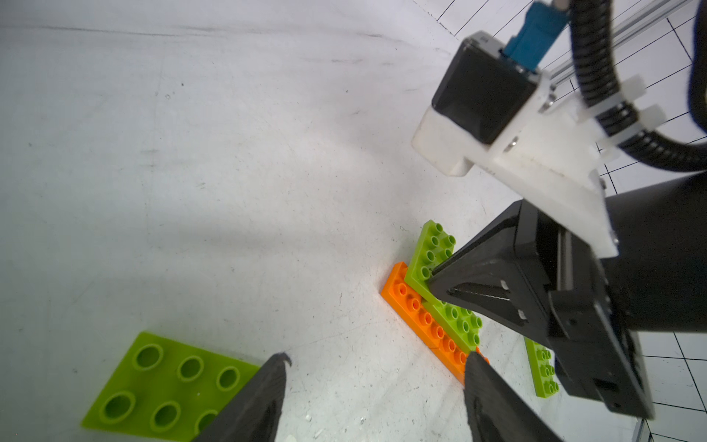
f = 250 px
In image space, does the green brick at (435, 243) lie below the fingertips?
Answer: No.
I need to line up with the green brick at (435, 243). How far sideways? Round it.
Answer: Right: 6 cm.
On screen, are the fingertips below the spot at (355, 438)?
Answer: No.
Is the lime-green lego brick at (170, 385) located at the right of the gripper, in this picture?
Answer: No.
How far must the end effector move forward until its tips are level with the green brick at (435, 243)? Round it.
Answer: 12 cm.
